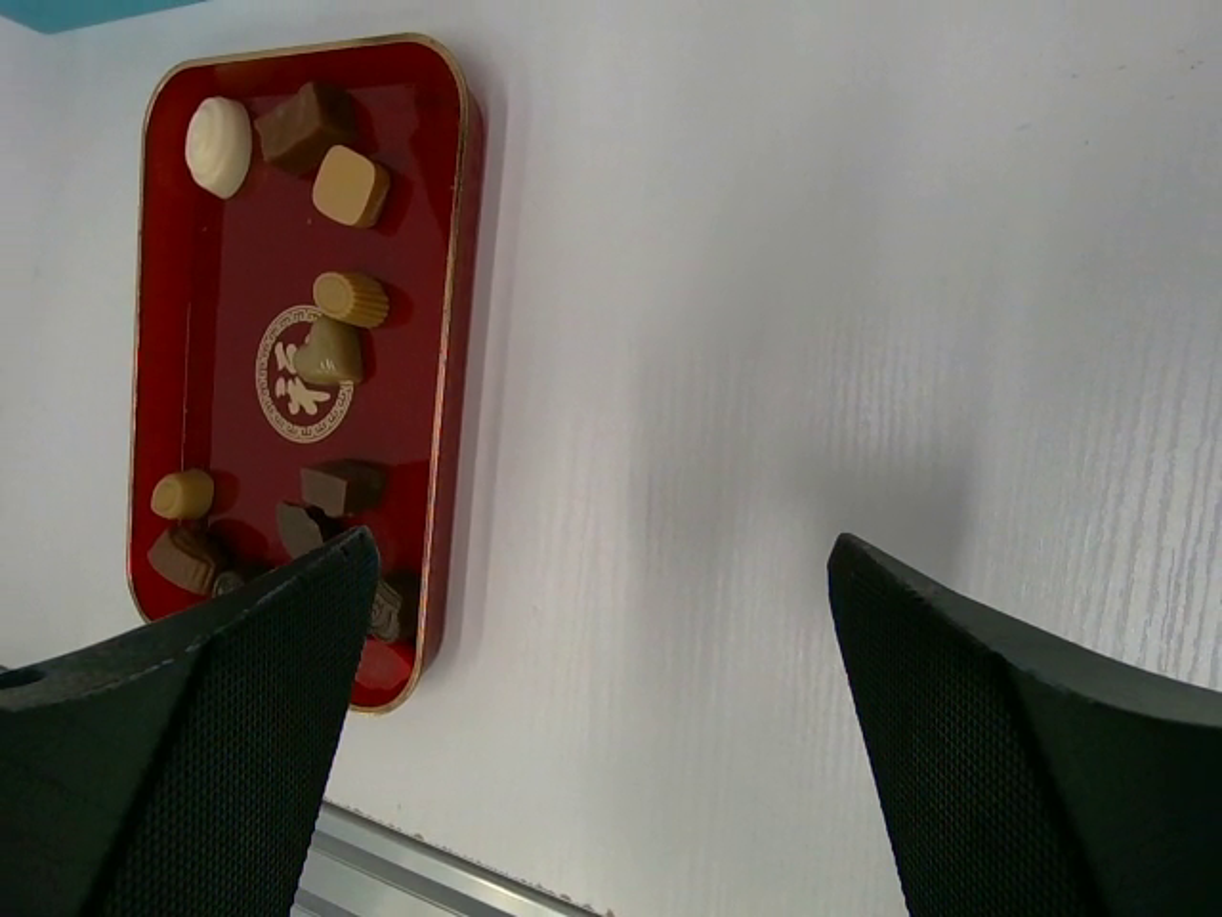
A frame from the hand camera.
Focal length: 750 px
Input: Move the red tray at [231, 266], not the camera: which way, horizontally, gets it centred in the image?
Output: right
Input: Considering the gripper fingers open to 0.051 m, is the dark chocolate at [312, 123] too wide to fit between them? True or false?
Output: False.
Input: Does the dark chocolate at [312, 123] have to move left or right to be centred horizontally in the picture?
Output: right
